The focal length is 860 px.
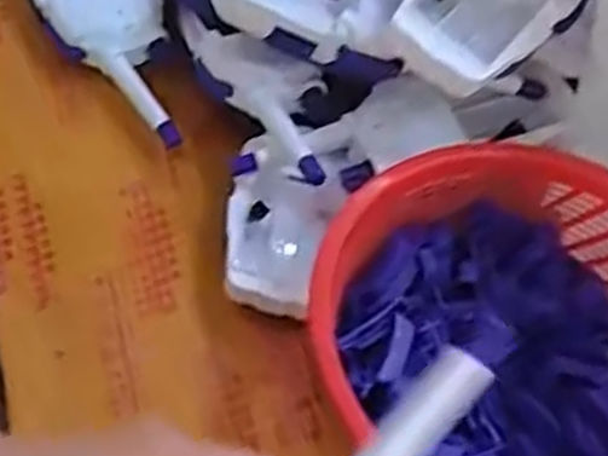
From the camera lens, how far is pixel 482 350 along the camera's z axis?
43.2 cm

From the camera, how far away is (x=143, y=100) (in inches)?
19.40

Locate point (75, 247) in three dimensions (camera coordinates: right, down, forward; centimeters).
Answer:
(-12.0, 1.0, 43.9)

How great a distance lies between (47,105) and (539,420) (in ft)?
0.991

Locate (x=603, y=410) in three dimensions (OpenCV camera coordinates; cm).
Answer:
(12.8, 8.2, 41.7)

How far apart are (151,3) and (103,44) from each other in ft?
0.136

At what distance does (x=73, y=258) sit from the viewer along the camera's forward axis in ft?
1.426

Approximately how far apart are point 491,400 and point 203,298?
144 millimetres

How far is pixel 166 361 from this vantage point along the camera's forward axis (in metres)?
0.421

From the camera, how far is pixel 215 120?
514mm

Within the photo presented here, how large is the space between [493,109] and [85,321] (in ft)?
0.783

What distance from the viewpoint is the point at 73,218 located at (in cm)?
45.2

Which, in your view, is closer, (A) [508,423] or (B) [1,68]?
(A) [508,423]

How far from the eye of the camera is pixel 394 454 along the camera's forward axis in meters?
0.274

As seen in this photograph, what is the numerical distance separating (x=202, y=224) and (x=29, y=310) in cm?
10.5

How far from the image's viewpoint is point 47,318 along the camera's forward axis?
16.33 inches

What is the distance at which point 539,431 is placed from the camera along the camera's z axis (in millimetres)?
419

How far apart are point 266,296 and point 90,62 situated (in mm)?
176

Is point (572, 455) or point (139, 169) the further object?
point (139, 169)

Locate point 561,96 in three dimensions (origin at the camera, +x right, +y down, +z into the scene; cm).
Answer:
(12.2, -6.4, 46.5)
